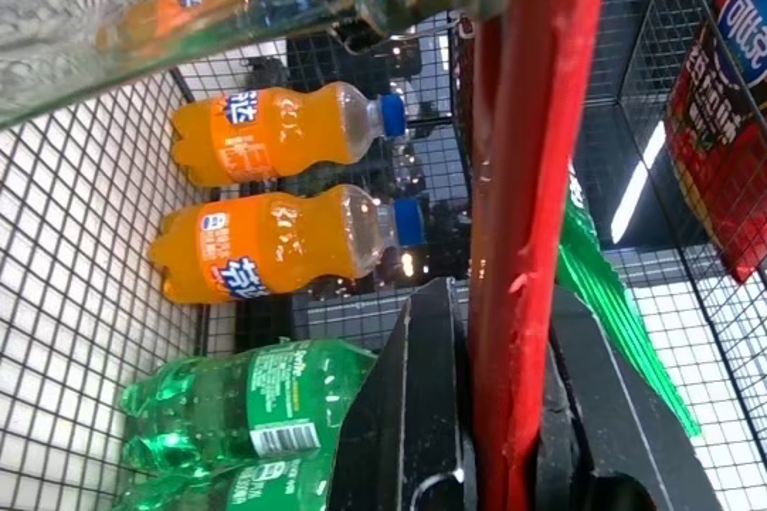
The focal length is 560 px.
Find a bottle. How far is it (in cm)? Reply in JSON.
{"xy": [274, 131], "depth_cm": 36.9}
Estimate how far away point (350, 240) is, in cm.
33.5
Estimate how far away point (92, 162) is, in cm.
29.0
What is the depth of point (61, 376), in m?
0.25
